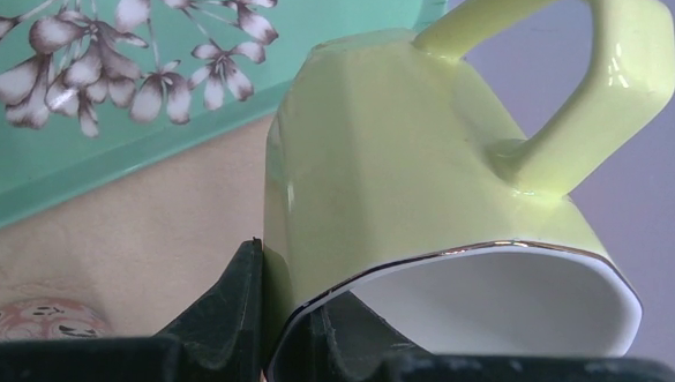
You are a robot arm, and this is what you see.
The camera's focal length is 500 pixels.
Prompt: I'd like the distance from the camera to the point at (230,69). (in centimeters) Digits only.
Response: 28.6

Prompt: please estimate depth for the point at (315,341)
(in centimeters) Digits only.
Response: 8.3

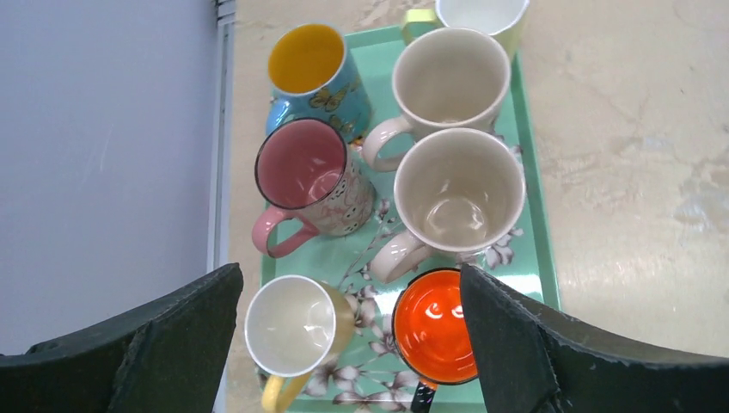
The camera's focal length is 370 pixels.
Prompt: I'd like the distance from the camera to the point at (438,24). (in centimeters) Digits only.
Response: 34.8

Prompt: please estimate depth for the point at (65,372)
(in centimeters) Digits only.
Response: 6.0

